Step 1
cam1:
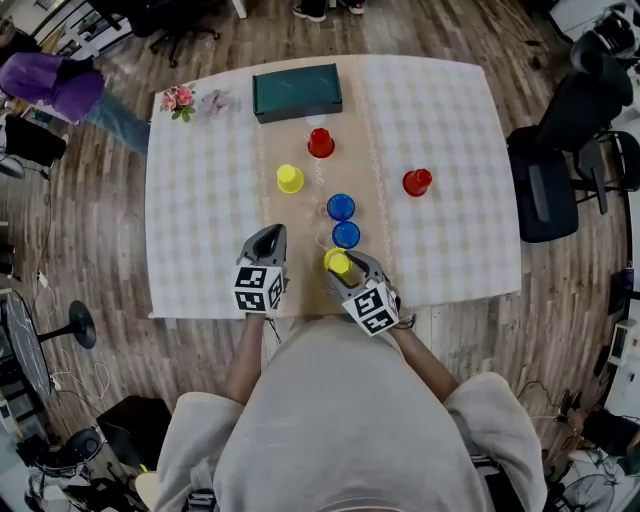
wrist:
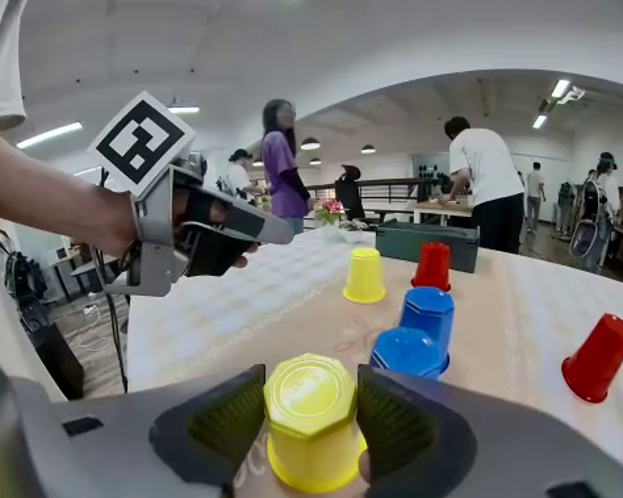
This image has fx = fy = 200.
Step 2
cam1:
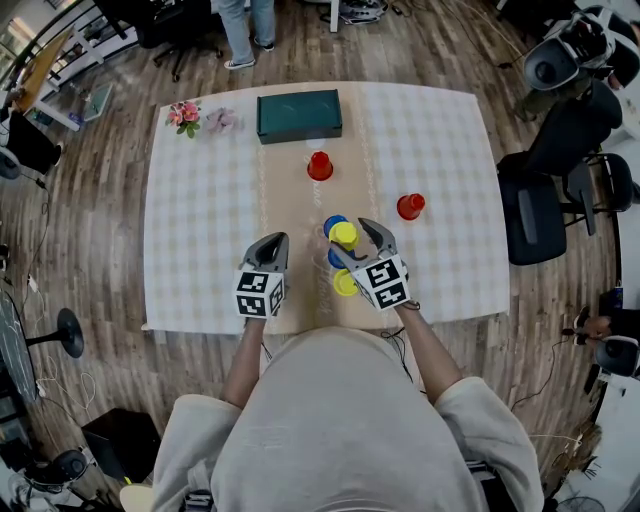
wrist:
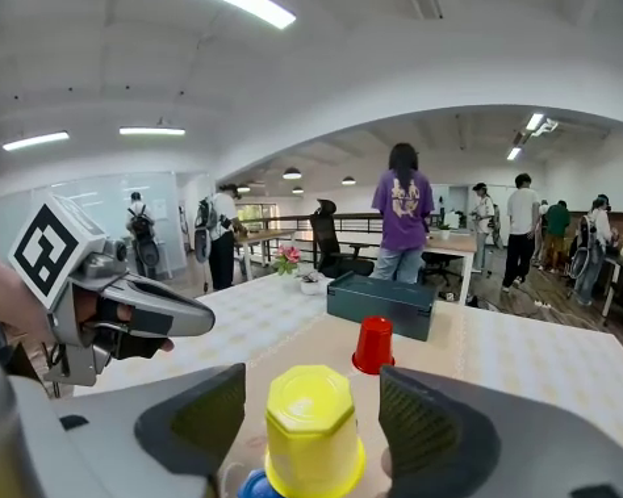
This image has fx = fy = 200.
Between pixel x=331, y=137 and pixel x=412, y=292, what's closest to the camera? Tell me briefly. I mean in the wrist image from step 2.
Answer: Pixel x=412, y=292 sits closer.
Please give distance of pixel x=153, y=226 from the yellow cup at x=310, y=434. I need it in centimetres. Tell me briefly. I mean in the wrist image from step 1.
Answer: Roughly 16.4 cm in a straight line.
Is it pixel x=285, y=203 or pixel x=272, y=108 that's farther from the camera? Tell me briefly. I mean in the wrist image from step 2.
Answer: It's pixel x=285, y=203.
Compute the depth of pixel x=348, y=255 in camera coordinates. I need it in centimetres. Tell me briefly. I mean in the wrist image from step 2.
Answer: Approximately 202.3 cm.
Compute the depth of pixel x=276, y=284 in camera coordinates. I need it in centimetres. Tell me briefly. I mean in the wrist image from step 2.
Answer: Roughly 71.2 cm.
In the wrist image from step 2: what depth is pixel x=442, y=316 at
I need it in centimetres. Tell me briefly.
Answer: Roughly 41.7 cm.
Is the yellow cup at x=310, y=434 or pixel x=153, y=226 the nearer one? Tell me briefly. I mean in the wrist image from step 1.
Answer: The yellow cup at x=310, y=434 sits closer.
